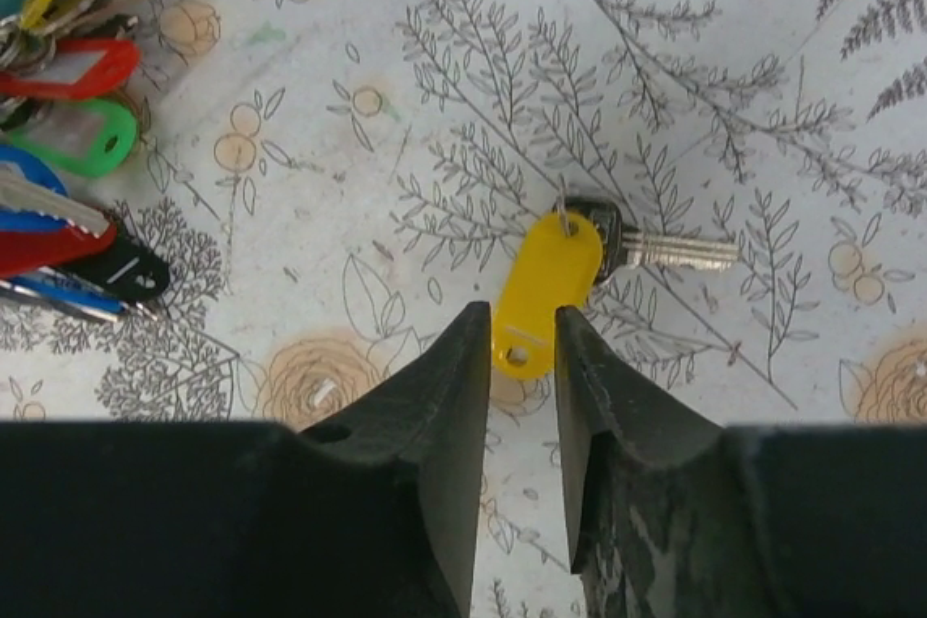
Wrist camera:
Rotating the picture 90 degrees counterclockwise, which would sit farther left, the yellow tag @ column 556, row 266 or the green tag @ column 85, row 137?
(A) the green tag
(B) the yellow tag
Answer: A
In image pixels, stepping by dx = x of the green tag @ column 85, row 137 minus x of the yellow tag @ column 556, row 266 moves you which way, left or right?
(A) left
(B) right
Answer: A
If a divider were set up midway between the green tag @ column 85, row 137 and the yellow tag @ column 556, row 266, which compartment would the yellow tag @ column 556, row 266 end up in, from the camera's view: right or left?
(A) right
(B) left
Answer: A
Plotting raw top-origin pixel (x, y) centers on a standard y-up chart, which point sits nearer the chart's top, the green tag @ column 85, row 137 or the yellow tag @ column 556, row 266?
(A) the green tag
(B) the yellow tag
Answer: B
